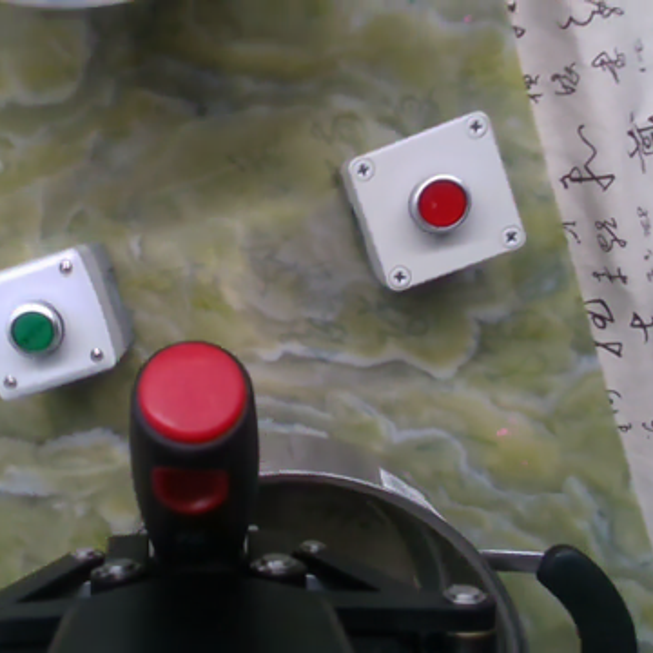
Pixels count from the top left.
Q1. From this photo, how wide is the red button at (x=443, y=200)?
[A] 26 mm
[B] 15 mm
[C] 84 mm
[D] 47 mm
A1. [A] 26 mm

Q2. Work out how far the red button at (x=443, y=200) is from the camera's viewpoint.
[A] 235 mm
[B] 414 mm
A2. [B] 414 mm

